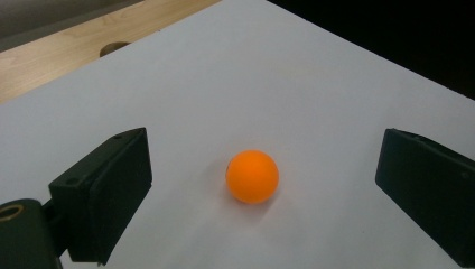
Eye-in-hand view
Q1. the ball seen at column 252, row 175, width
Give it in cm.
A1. 3.9 cm.

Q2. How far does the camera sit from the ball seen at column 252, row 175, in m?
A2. 0.172 m.

